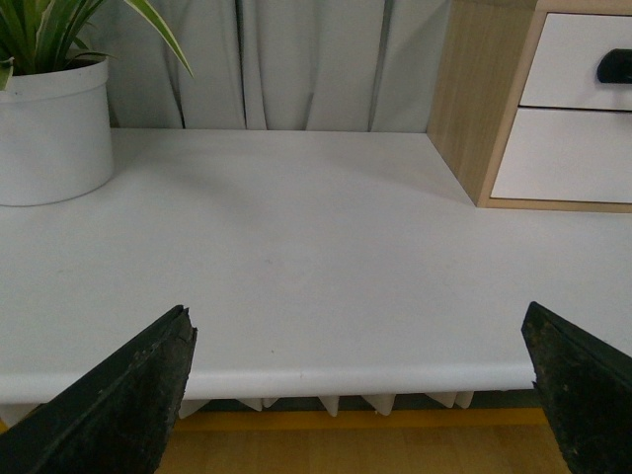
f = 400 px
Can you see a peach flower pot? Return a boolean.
False
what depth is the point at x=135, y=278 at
About 336 mm.
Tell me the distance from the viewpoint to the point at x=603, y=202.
About 439 mm.
